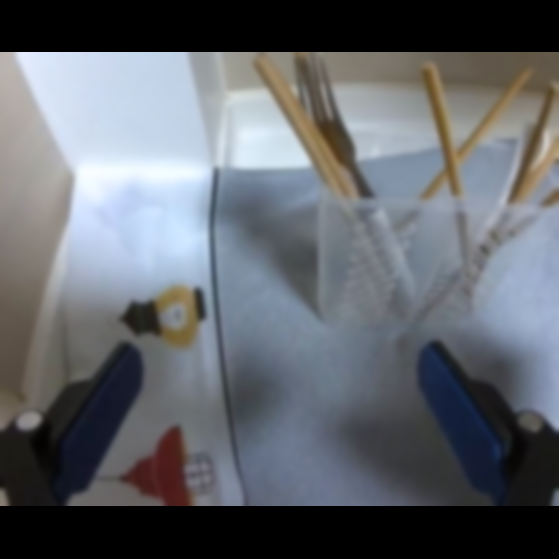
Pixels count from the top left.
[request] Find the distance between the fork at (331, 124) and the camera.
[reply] 16.9 centimetres
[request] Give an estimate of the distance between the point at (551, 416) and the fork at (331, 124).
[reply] 28.4 centimetres
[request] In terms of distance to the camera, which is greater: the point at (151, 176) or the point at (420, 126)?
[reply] The point at (420, 126)
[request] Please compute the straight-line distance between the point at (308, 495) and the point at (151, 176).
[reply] 29.7 centimetres
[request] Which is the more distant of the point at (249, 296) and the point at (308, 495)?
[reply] The point at (249, 296)
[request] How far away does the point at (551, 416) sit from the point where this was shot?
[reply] 23.0 centimetres
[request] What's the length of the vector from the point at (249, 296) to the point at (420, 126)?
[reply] 31.8 centimetres
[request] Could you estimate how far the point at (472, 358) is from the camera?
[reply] 27.0 centimetres
